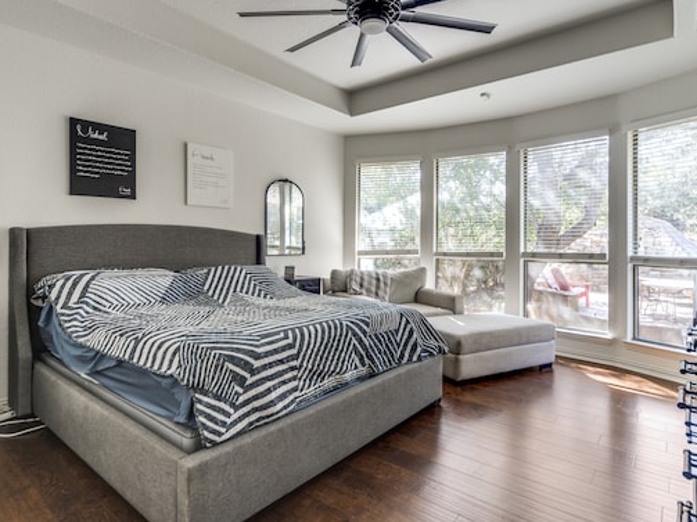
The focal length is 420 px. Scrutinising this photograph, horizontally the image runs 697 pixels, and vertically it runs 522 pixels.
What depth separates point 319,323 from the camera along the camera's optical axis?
2.17 m

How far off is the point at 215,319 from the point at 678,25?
11.4 ft

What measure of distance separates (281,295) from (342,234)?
2.31 meters

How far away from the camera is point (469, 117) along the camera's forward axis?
469cm

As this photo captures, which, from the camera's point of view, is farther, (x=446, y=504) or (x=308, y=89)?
(x=308, y=89)

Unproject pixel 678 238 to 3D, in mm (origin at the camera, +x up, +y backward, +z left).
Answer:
(198, -3746, -2845)

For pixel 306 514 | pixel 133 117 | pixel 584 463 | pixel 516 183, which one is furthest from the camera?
pixel 516 183

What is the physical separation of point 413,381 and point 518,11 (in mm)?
2693

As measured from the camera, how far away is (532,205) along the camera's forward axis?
15.3ft

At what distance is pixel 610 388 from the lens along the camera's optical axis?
3.49 meters

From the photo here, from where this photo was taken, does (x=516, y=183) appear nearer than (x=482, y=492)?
No

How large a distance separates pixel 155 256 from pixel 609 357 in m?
4.32

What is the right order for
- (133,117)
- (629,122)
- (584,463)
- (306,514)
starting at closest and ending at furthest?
(306,514) < (584,463) < (133,117) < (629,122)

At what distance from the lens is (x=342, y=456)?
2.15m

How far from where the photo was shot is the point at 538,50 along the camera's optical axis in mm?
3400

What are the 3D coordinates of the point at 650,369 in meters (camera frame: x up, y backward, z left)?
(-0.96, -3.90, -2.69)

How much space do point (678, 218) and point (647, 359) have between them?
4.21 ft

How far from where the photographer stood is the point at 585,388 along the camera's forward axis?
11.4 feet

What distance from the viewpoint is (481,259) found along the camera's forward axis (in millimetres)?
4959

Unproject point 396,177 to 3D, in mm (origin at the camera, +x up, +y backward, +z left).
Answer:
(1083, -5407, -615)

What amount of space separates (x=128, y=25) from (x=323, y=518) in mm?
3108

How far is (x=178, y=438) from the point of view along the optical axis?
158cm

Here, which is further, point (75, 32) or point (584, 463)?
point (75, 32)
